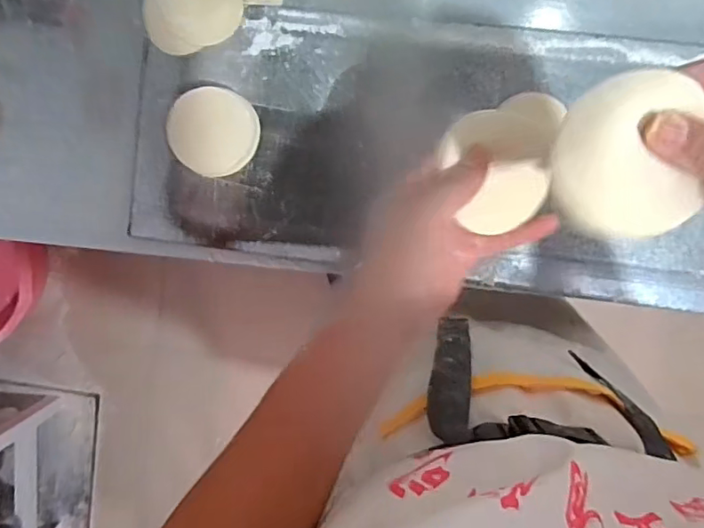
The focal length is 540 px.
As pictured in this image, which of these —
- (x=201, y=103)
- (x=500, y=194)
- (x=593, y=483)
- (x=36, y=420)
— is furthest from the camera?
(x=36, y=420)

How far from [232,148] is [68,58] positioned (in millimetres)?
245

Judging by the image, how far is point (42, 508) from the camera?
58.35 inches

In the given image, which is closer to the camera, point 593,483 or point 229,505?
point 593,483

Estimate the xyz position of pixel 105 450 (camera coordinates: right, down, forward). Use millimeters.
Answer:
(-694, 521, 1489)

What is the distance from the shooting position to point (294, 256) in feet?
1.96

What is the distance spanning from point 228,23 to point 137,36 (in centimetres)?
10.7

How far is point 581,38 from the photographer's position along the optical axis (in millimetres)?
562

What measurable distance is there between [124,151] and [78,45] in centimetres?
13.6

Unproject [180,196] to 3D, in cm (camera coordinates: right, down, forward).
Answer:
(-19.4, -7.6, 59.2)

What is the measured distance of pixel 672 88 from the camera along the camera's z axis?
0.905 feet

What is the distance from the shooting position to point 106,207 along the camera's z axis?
0.61 meters

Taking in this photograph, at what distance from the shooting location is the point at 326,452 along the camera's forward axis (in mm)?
358

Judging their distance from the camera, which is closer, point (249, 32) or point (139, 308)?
point (249, 32)

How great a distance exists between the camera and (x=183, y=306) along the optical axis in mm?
1384

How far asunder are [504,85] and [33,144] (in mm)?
542

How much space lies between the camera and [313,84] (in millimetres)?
573

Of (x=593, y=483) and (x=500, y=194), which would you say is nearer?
(x=593, y=483)

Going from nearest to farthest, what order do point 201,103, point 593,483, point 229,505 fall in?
point 593,483 < point 229,505 < point 201,103

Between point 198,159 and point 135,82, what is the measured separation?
13.5cm

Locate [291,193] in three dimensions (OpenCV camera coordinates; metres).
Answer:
(-0.068, -0.079, 0.590)

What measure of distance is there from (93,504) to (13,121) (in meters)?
1.28

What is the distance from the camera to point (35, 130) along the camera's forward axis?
614 millimetres
